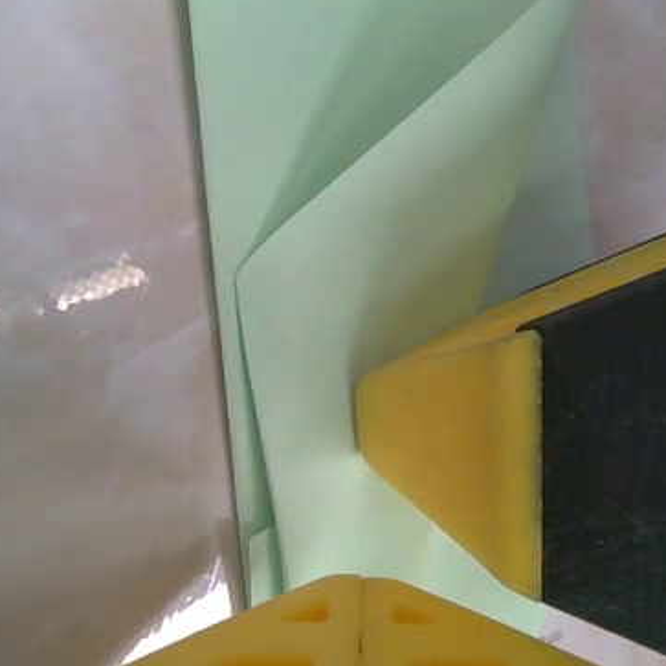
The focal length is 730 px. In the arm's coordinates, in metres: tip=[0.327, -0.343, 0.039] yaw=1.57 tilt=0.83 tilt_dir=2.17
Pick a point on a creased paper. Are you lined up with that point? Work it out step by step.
Creased paper: at (369, 180)
Where the gripper would land, going straight down: (265, 571)
Offset right in the picture ~ 0.019 m
Offset up in the picture ~ 0.062 m
Picture right, in the arm's axes = (cos(yaw), sin(yaw)) = (cos(1.57), sin(1.57)) = (0.001, 1.000)
Picture up, in the arm's axes = (-sin(yaw), cos(yaw)) = (-1.000, 0.001)
Move = offset right * picture right + offset up * picture up = 0.019 * (0.001, 1.000) + 0.062 * (-1.000, 0.001) = (-0.062, 0.019) m
Target = tip + move = (0.327, -0.343) + (-0.062, 0.019) = (0.265, -0.324) m
Distance to move = sqrt((-0.062)**2 + 0.019**2) = 0.065 m
Lined up (within 0.02 m)? 0.065 >= 0.02, so no
